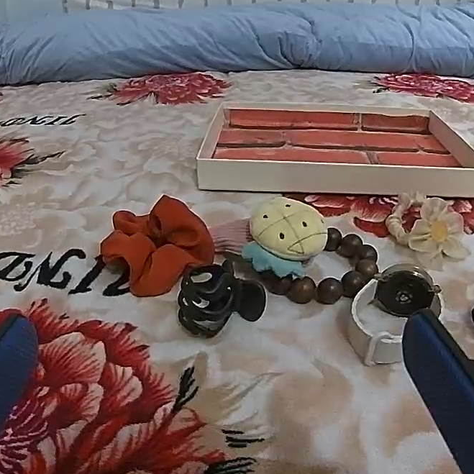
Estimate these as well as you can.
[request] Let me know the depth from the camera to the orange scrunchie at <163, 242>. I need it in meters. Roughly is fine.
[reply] 0.35 meters
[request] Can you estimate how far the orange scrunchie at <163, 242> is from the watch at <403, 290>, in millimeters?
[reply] 187 millimeters
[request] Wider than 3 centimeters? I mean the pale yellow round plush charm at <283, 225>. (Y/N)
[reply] Y
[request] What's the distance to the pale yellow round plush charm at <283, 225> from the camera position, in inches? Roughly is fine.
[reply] 13 inches
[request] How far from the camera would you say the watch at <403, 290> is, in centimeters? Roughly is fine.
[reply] 29 centimeters
